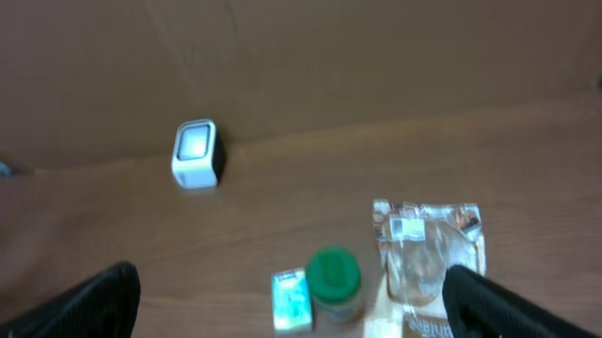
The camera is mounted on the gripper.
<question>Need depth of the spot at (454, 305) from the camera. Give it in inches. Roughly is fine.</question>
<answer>Around 3 in</answer>
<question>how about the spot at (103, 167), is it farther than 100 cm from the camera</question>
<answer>No</answer>
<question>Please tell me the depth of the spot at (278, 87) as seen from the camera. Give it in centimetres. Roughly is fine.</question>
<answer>Around 63 cm</answer>
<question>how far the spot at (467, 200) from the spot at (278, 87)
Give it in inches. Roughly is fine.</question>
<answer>Around 16 in</answer>
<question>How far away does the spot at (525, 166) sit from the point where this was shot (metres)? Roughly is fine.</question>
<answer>Around 0.50 m</answer>
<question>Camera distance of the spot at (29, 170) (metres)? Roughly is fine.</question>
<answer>Around 0.88 m</answer>
